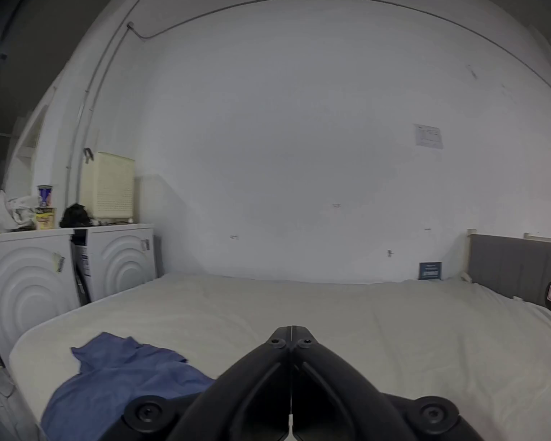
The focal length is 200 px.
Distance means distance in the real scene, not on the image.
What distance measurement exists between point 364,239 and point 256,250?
0.665 m

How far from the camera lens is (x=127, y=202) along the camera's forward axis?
4.206ft

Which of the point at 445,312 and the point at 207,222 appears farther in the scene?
the point at 207,222

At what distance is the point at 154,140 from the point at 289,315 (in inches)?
65.18

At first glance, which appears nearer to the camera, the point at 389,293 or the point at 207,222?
the point at 389,293

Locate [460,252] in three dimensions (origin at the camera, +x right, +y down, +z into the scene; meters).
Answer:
(1.238, 0.184, 0.992)

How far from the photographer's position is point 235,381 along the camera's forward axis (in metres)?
0.058

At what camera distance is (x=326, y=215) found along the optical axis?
118.9 cm

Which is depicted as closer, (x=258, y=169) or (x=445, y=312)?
(x=445, y=312)

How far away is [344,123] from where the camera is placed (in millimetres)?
1174

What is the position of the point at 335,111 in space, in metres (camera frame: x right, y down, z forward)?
(0.374, -0.716, 1.185)

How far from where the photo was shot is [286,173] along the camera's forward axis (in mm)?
1242

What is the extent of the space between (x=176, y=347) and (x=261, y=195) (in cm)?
97.8

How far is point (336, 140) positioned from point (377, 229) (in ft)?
1.967

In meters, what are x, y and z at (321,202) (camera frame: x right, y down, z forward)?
(0.269, -0.106, 1.197)

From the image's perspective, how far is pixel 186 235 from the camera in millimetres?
1376

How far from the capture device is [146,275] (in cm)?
118.1

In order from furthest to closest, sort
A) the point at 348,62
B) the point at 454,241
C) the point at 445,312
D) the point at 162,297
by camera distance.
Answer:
the point at 348,62
the point at 454,241
the point at 162,297
the point at 445,312

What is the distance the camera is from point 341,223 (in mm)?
1170

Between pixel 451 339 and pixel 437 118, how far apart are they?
1403 mm

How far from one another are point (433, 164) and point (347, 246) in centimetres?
81.5

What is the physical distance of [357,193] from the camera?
1.156 m

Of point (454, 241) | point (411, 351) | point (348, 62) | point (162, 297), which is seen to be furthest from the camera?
point (348, 62)
